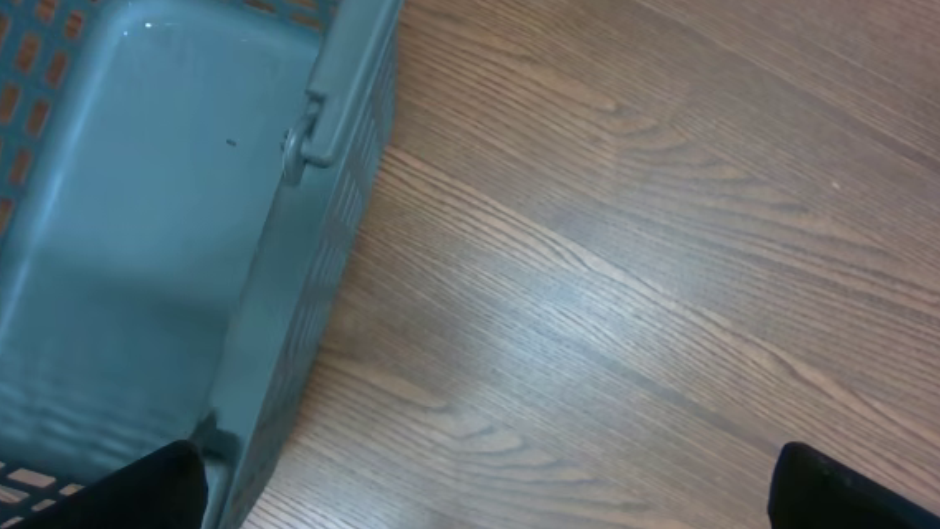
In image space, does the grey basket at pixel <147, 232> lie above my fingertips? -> Yes.
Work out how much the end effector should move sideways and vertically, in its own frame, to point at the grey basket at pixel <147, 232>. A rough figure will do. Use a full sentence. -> To line the gripper up with the grey basket at pixel <147, 232> in its own frame, it should move 10 inches to the left and 3 inches down.
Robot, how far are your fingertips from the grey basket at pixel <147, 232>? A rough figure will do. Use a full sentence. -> Right now, the grey basket at pixel <147, 232> is 16 inches from the gripper tips.
